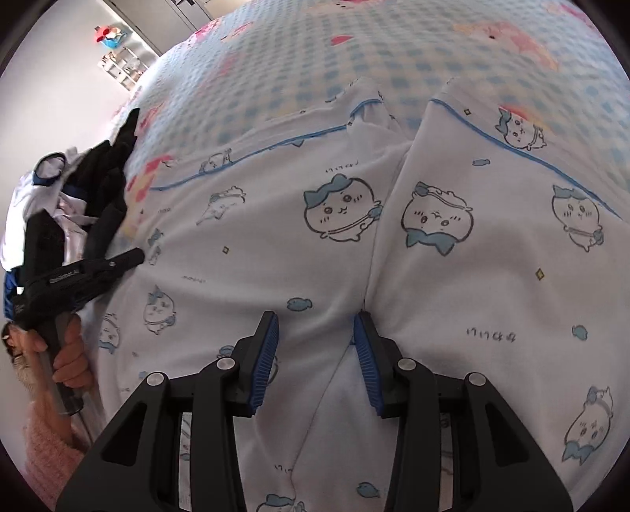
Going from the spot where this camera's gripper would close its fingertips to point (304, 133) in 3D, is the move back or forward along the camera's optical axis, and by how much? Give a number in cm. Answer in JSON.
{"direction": "forward", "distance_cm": 3.8}

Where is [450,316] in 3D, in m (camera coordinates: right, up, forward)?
(0.057, -0.024, 0.087)

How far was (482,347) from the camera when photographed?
0.075m

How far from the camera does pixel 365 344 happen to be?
0.289 ft

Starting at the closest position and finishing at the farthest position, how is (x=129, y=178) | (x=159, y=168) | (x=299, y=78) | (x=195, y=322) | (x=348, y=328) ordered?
(x=348, y=328) < (x=195, y=322) < (x=299, y=78) < (x=159, y=168) < (x=129, y=178)

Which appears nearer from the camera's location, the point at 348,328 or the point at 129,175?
the point at 348,328

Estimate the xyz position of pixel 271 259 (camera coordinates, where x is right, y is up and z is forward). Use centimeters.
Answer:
(-2.3, -0.1, 13.4)

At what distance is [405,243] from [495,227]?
47mm

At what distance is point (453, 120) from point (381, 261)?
0.112m

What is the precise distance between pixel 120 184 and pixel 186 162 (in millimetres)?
218

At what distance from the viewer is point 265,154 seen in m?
0.172

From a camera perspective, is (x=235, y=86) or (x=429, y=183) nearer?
(x=429, y=183)

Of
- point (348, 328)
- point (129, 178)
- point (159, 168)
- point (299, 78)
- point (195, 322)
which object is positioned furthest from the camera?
point (129, 178)

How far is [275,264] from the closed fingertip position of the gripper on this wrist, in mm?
40

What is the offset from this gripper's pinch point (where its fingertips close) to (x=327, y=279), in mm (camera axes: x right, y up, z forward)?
(5, 26, -12)

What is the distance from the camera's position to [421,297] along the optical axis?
3.81 inches

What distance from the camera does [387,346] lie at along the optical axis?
0.277ft

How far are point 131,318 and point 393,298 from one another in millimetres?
211

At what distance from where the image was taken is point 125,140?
1.284 ft

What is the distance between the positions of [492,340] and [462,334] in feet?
0.048

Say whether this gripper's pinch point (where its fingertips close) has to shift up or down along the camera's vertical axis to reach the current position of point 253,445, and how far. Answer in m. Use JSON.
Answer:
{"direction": "down", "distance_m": 0.057}

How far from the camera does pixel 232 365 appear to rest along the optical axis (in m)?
0.074

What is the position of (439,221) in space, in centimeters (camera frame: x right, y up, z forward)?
(6.0, 1.7, 10.4)

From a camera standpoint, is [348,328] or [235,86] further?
[235,86]

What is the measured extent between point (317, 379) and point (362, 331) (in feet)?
0.107

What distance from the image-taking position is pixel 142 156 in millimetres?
312

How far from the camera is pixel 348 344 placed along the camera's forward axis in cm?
10.5
